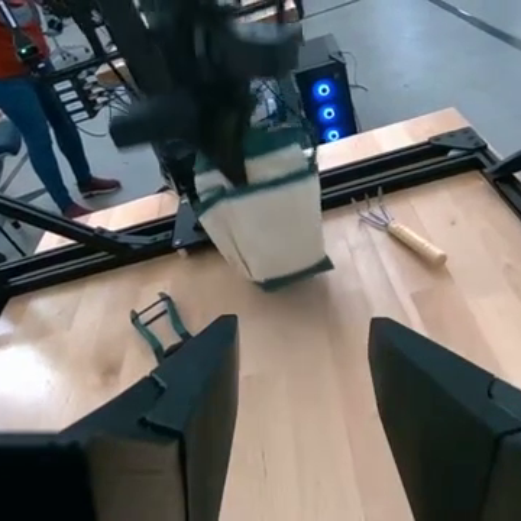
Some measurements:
Compared with the jaws, the wooden handle is off to the right.
Moving straight along its axis, the tool tip reaches the level of the wooden handle after 15 inches.
